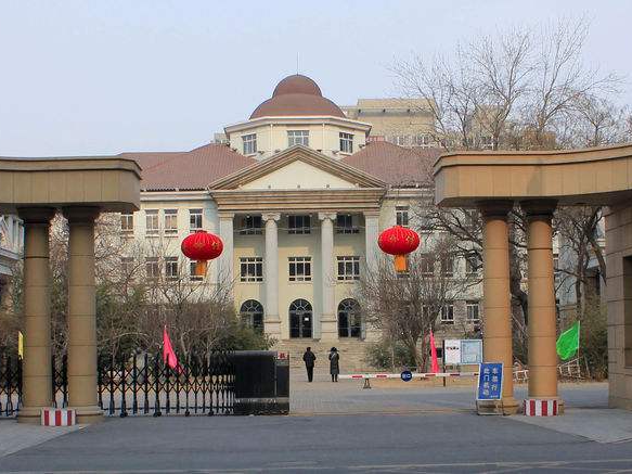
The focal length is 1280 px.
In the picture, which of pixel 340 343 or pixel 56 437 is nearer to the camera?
pixel 56 437

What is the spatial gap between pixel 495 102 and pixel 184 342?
1990 centimetres

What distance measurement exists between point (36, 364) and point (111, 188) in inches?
147

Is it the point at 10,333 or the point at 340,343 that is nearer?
the point at 10,333

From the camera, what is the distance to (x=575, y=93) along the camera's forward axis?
4809 centimetres

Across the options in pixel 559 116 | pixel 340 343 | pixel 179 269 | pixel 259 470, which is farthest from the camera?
pixel 340 343

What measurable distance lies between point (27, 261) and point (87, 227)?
1.32 meters

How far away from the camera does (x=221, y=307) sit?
205 ft

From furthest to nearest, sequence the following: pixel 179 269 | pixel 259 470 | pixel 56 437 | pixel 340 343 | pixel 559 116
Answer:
1. pixel 340 343
2. pixel 179 269
3. pixel 559 116
4. pixel 56 437
5. pixel 259 470

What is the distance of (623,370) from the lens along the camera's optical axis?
2510cm

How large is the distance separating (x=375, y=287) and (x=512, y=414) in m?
41.1

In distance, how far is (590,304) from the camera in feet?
162

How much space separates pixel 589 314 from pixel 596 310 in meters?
0.46

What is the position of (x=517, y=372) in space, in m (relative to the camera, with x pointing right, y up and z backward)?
(7.15, -4.81, -45.35)

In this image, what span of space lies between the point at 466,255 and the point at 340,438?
32087mm

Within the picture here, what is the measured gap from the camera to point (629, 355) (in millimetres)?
25072

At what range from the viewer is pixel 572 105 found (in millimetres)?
48401

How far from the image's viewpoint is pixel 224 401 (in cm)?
2812

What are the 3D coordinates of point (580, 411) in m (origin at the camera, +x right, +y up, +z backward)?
(5.20, -3.43, -25.14)

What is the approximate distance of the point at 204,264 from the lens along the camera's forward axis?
27.7m

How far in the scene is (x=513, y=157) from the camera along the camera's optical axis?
2394 cm

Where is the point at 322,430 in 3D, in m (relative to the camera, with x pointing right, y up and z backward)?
(0.11, -3.35, -22.17)

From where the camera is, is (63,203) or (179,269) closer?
(63,203)
